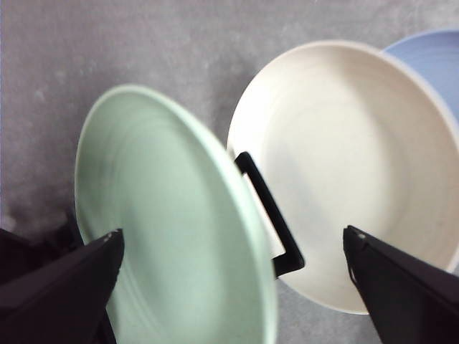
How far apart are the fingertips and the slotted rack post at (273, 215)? around 150 millimetres
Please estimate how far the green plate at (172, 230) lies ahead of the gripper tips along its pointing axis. around 67 millimetres
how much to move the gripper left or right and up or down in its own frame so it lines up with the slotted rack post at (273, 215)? right: 31 millimetres and down: 57 millimetres
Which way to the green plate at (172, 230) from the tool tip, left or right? left
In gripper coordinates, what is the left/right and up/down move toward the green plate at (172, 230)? left: 39 millimetres and down: 31 millimetres
